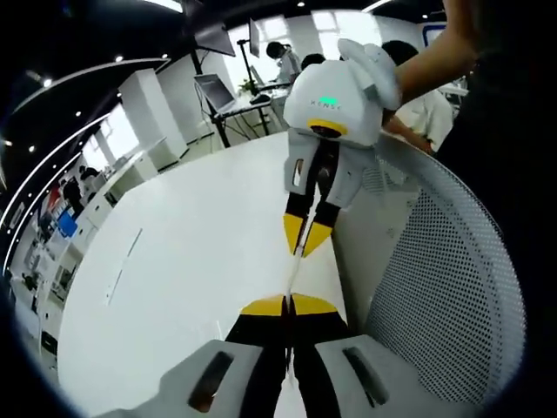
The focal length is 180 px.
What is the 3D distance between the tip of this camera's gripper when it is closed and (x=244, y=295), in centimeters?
16.8

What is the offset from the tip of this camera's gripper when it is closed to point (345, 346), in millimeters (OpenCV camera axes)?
(25, 0, -72)

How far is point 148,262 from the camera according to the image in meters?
0.366

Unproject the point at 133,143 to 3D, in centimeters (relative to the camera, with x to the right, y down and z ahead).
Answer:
(-381.2, -169.0, 328.9)

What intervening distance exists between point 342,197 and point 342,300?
141 millimetres

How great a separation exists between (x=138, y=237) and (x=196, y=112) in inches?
184.74

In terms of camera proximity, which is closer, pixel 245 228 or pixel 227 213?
pixel 245 228

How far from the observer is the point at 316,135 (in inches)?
6.08

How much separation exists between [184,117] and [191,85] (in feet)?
2.976

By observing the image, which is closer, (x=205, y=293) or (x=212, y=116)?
(x=205, y=293)

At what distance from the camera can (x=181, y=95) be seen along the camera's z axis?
3.557m

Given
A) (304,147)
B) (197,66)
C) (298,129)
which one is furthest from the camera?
(197,66)

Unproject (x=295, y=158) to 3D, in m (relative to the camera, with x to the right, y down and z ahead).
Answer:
(0.011, -0.051, 0.177)

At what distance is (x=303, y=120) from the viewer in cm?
12.1

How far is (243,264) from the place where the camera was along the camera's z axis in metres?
0.304

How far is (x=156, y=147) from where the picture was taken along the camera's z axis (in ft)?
11.105

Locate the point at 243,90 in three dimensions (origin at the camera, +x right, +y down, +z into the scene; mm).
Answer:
(-814, -2389, 3067)

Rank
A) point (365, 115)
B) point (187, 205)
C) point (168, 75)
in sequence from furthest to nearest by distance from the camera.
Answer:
point (168, 75) → point (187, 205) → point (365, 115)

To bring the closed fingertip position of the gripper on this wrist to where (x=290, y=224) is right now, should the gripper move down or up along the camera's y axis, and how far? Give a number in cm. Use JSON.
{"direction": "up", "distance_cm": 3.5}

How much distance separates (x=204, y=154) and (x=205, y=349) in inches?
152.55

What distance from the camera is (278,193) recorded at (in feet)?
1.398

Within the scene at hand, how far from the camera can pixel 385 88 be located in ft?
0.279

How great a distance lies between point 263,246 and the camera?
324 mm

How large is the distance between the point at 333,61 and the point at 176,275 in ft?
1.364

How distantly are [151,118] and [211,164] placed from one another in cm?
405.6

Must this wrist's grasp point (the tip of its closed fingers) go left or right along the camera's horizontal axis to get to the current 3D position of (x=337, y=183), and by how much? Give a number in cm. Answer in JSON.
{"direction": "right", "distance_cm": 5.3}

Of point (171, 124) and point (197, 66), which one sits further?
point (171, 124)
